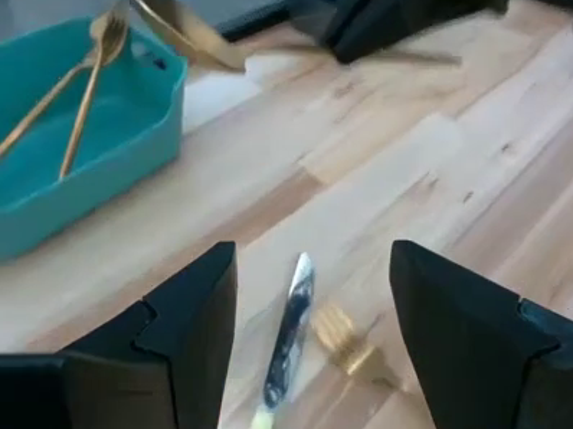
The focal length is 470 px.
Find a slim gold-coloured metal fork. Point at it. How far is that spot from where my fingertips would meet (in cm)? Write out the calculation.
Where the fingertips would meet: at (315, 263), depth: about 11.0 cm
Slim gold-coloured metal fork: at (359, 357), depth: about 27.1 cm
Ahead = object depth - fingertip depth = 27.1 - 11.0 = 16.1 cm
Right of the fingertips: about 4.1 cm
Down from the fingertips: about 8.4 cm
Straight-line distance = sqrt(ahead^2 + right^2 + down^2) = sqrt(16.1^2 + 4.1^2 + 8.4^2) = 18.6 cm
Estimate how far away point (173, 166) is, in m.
0.385
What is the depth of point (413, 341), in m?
0.094
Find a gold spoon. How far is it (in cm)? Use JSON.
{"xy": [97, 30], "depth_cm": 38.5}
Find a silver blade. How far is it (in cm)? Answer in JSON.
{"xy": [288, 347], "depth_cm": 27.4}
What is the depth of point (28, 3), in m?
2.444
